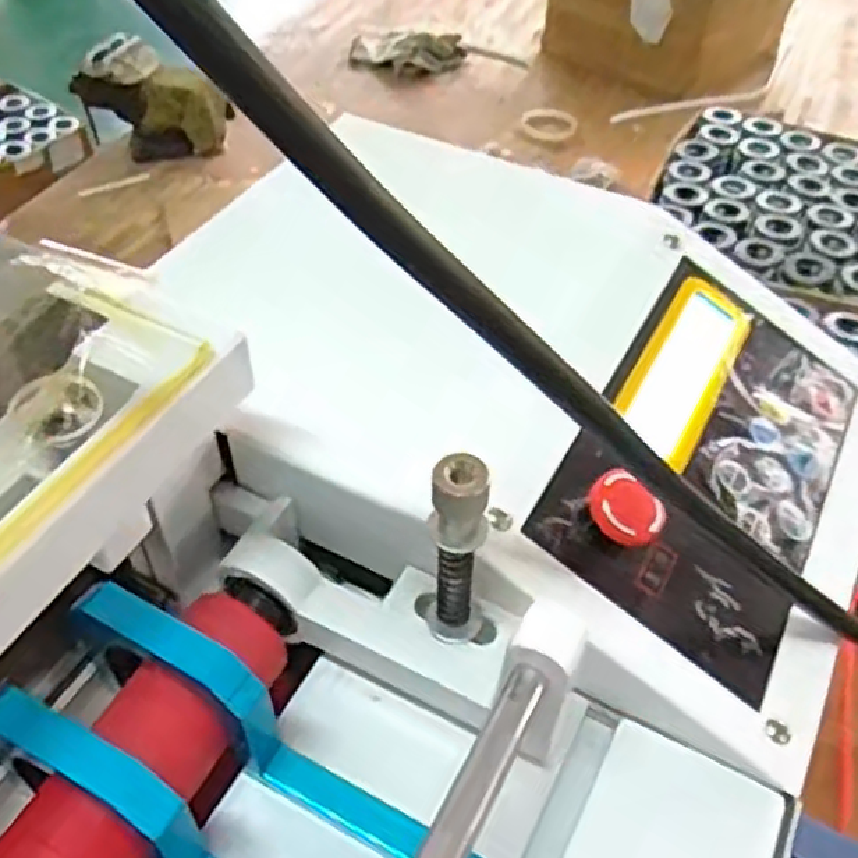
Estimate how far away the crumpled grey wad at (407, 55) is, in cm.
154.9
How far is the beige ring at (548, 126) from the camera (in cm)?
142.0
